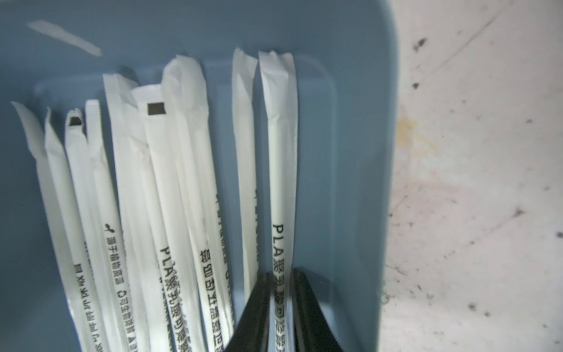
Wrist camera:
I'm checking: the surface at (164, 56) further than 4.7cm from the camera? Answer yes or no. Yes
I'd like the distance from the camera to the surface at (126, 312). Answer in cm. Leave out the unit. 10.8
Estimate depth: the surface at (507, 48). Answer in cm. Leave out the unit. 7.2
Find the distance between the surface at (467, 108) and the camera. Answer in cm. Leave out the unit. 7.7
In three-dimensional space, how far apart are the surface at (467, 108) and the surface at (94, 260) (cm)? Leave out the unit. 18.9
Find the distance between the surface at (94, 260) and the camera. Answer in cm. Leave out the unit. 10.6
